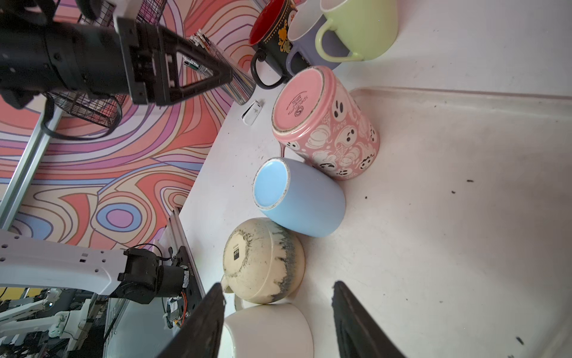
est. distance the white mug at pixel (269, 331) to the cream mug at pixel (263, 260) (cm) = 6.5
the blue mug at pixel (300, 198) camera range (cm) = 21.1
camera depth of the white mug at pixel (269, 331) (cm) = 20.9
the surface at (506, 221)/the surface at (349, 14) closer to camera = surface at (506, 221)
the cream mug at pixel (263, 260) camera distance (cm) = 22.8
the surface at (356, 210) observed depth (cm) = 25.1
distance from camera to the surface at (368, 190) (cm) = 24.8
